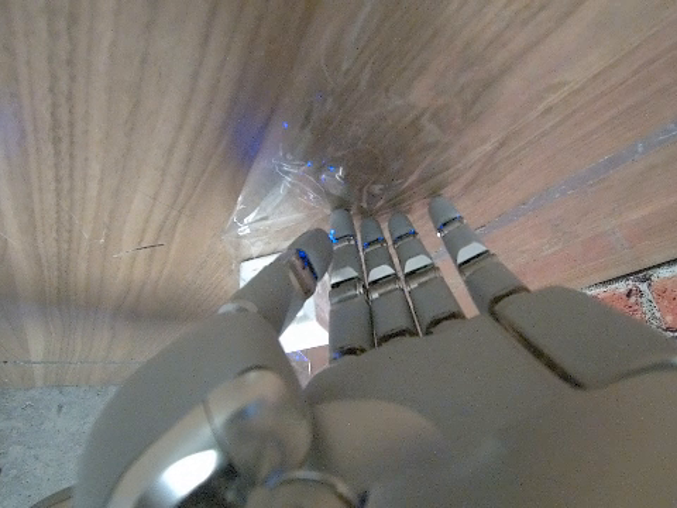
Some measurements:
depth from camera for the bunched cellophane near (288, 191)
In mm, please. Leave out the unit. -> 159
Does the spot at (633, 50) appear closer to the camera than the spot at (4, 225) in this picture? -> yep
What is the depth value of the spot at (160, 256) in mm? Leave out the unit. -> 204
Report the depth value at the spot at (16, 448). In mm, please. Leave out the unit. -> 536
